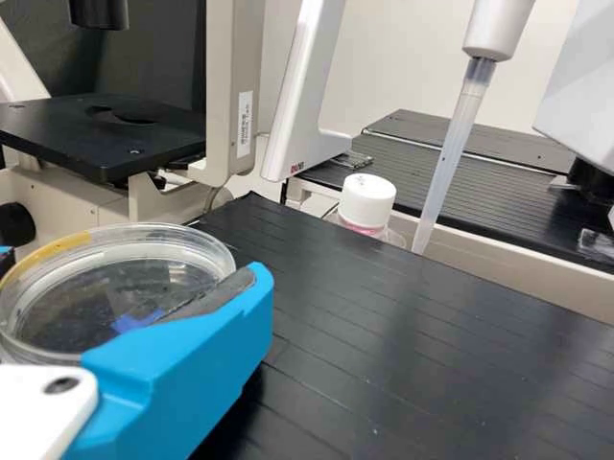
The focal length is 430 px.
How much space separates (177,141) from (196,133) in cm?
3.1

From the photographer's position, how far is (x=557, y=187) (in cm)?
46.1

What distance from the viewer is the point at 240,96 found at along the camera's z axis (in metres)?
0.329

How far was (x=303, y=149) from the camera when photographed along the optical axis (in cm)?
38.3

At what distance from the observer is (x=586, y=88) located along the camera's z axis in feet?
1.361

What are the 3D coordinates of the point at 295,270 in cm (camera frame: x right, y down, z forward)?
(-0.6, 2.3, 23.6)

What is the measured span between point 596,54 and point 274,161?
0.323m

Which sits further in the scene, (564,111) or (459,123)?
(564,111)

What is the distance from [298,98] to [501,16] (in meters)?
0.151

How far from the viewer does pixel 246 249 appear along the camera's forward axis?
252 millimetres

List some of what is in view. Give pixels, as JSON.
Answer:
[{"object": "platform", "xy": [403, 345]}, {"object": "clear petri dish", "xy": [72, 312]}]

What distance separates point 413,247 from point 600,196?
22.6cm

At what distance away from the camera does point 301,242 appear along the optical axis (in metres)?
0.267

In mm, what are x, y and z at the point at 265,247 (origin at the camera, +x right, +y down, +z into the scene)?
(-25, 11, 256)

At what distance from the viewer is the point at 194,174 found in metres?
0.352

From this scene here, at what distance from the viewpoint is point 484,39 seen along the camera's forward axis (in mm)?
272

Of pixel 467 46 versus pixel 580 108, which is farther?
pixel 580 108
